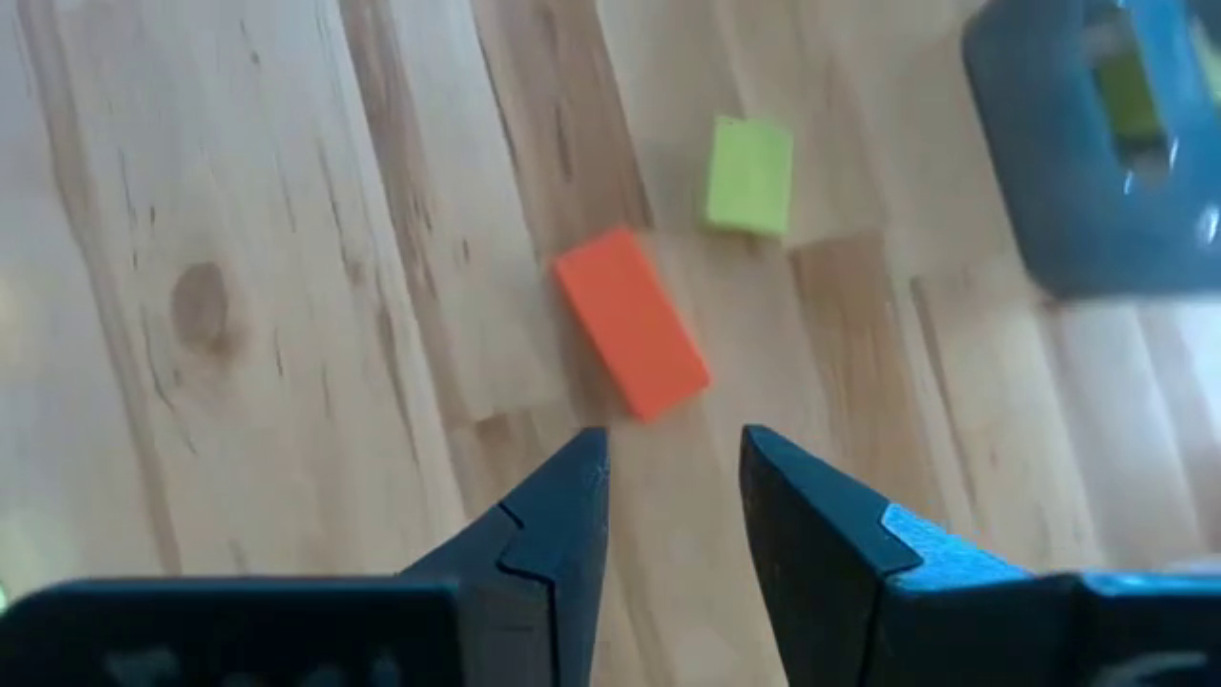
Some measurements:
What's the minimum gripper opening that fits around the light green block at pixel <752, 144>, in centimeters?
roughly 2.8 centimeters

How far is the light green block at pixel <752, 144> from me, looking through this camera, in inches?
roughly 8.3 inches

